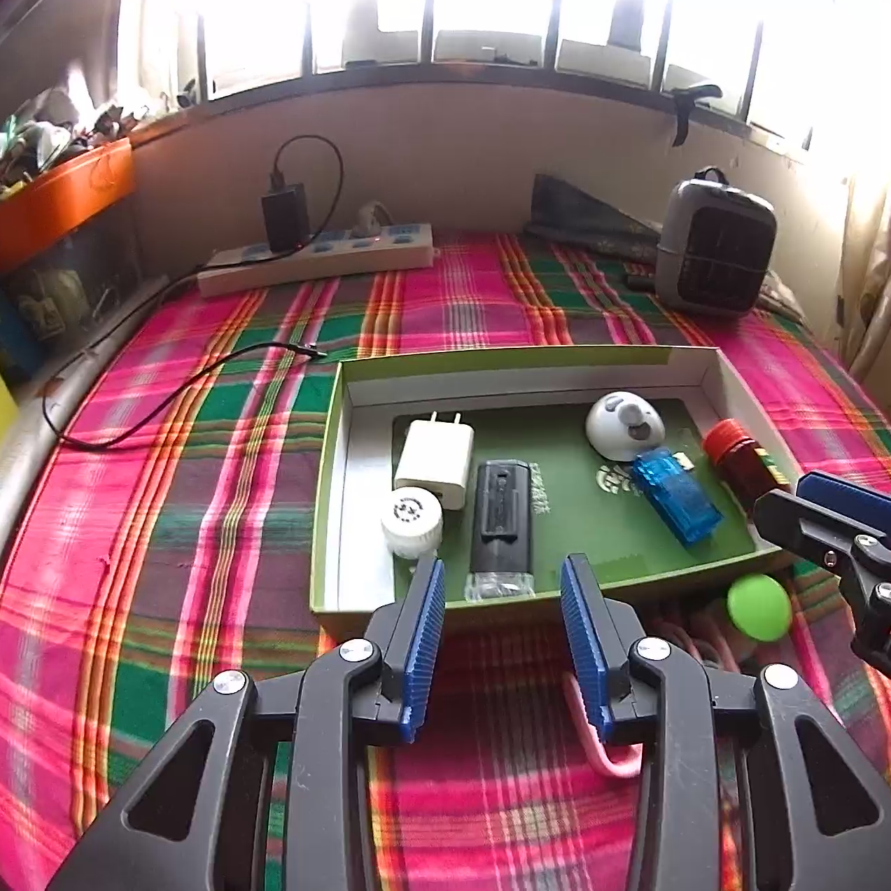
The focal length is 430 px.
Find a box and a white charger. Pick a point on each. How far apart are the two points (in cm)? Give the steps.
Box: at (521, 396), depth ≈ 25.8 cm
White charger: at (435, 459), depth ≈ 19.9 cm
Gap in the image plane ≈ 5.7 cm
Depth gap = 25.8 − 19.9 = 5.9 cm
Distance = √(gap in the image plane² + depth gap²) = √(5.7² + 5.9²) = 8.2 cm
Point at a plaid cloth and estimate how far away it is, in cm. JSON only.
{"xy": [159, 567], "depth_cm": 16.6}
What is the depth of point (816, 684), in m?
0.148
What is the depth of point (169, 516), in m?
0.187
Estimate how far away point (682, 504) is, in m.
0.199
